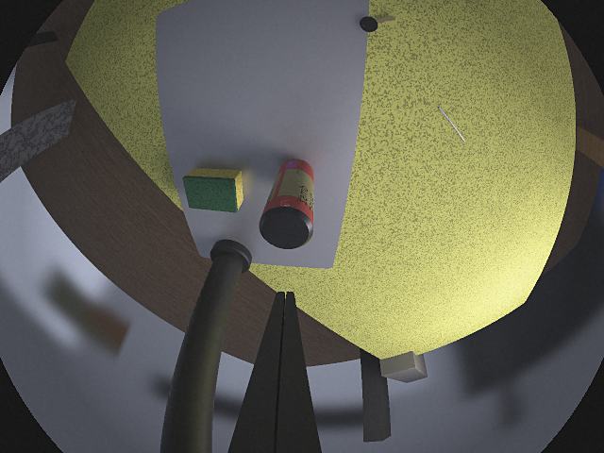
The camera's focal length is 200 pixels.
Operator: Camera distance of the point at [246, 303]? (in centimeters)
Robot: 237.6 centimeters.
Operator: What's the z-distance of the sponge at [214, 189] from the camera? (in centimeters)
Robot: 27.8 centimeters.
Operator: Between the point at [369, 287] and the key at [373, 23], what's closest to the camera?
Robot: The key at [373, 23].
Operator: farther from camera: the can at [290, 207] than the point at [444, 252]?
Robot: No.
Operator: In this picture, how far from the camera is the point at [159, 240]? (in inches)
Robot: 70.2 inches.
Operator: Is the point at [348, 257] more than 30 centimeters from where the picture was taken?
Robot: Yes.
